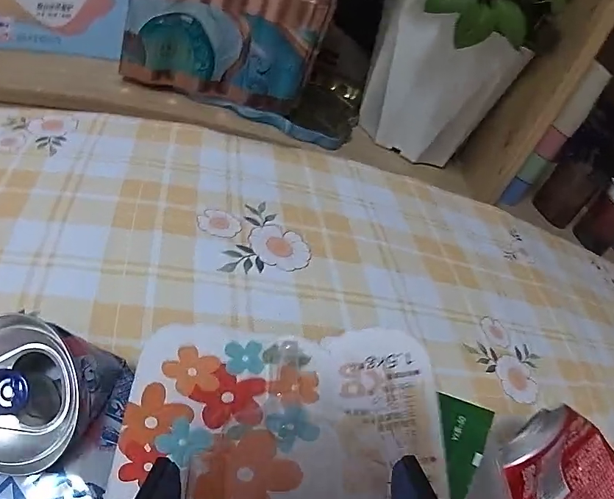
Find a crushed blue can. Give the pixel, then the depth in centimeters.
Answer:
(13, 395), 11.7 centimeters

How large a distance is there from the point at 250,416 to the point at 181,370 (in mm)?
30

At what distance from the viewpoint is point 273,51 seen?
41.5 centimetres

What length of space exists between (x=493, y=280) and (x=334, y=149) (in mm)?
217

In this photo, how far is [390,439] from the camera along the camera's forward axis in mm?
136

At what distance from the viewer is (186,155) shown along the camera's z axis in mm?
313

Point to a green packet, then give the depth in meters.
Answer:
(462,439), 0.145 meters

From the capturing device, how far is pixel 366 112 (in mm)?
527

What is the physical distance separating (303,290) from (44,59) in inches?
17.93

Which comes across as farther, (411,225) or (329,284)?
(411,225)

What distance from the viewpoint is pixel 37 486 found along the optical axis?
0.379 feet

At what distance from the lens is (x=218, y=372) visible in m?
0.148

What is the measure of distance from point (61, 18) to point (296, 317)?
480 mm

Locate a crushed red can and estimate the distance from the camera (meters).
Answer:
(565, 490), 0.166 meters

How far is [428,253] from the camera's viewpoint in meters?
0.331

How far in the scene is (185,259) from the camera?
23.7 cm

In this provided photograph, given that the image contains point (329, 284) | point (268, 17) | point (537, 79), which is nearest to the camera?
point (329, 284)

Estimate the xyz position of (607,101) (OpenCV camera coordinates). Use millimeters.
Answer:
(551, -307, 677)

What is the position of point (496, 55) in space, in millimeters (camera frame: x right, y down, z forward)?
(191, -207, 407)

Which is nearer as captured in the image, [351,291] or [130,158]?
[351,291]
